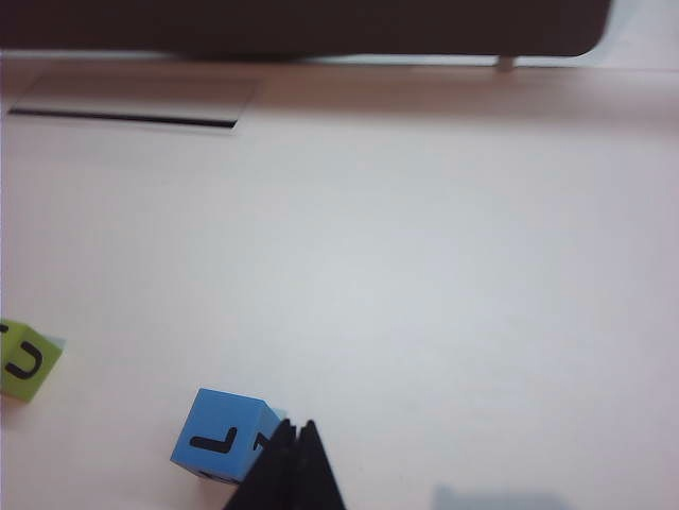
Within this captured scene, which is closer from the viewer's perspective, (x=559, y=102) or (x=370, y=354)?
(x=370, y=354)

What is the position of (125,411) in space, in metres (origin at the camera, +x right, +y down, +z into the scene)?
(-0.182, 0.130, 0.401)

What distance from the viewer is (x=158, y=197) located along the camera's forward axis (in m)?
0.551

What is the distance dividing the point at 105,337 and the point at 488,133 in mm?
440

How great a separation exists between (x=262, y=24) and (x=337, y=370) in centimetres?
45.6

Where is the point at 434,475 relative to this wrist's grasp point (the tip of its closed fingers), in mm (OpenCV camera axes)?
(71, 117, 241)

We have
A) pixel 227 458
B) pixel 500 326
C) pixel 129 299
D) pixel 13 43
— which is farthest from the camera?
pixel 13 43

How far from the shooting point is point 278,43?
0.633 metres

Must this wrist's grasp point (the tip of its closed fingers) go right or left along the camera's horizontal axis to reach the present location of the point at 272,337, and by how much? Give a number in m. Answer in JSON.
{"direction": "left", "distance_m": 0.055}

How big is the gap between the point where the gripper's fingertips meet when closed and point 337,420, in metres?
0.288

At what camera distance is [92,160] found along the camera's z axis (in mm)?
610

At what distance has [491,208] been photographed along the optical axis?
1.534 feet

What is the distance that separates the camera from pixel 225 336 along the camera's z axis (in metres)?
0.428

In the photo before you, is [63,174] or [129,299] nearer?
[129,299]

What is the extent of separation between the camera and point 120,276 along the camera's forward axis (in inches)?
19.27

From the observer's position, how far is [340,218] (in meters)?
0.490

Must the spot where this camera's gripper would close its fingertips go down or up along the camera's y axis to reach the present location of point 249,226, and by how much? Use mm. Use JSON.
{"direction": "up", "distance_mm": 65}

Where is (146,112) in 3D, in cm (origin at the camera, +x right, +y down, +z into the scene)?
(-26.9, -19.1, 65.7)

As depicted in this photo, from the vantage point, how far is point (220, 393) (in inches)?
13.52

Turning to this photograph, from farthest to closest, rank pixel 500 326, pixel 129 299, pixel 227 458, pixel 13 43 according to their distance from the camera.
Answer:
1. pixel 13 43
2. pixel 129 299
3. pixel 500 326
4. pixel 227 458

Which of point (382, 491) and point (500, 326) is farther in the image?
point (500, 326)

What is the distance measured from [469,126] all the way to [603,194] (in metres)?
0.159

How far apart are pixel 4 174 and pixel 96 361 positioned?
348 millimetres

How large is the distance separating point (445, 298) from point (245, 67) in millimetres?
463

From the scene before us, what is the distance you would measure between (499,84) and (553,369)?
35.7 centimetres

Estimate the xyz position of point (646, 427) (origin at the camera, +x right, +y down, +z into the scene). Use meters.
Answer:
(0.207, 0.120, 0.333)

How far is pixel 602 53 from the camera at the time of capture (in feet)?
1.904
